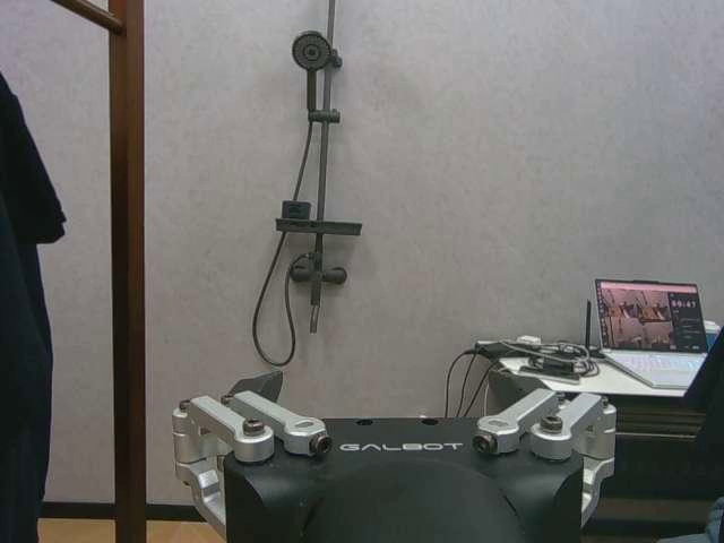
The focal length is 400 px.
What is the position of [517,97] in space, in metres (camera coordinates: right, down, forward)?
(0.557, -0.584, 1.310)

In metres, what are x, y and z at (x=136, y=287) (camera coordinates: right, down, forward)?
(-0.354, 0.025, 0.652)

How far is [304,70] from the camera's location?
1285 mm

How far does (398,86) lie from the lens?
4.258 ft

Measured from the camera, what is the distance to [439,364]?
1376 mm

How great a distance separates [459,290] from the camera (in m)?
1.36

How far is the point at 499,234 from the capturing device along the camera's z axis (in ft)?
4.42

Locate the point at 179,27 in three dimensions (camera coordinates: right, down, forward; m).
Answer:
(-0.546, -0.783, 1.251)

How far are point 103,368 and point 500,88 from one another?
1.63 m

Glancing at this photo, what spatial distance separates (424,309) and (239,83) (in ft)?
3.17

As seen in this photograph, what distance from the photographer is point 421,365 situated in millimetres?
1375

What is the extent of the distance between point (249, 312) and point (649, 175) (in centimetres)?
145.0

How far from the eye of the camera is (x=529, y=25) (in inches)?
50.80

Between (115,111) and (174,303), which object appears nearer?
(115,111)

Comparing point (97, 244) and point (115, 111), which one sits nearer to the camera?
point (115, 111)

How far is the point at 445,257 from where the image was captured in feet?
4.42

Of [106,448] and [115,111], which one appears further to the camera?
[106,448]

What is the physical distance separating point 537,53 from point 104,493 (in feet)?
6.92

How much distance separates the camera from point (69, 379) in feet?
4.36

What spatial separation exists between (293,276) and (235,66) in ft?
2.32

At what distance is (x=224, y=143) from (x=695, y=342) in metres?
1.61
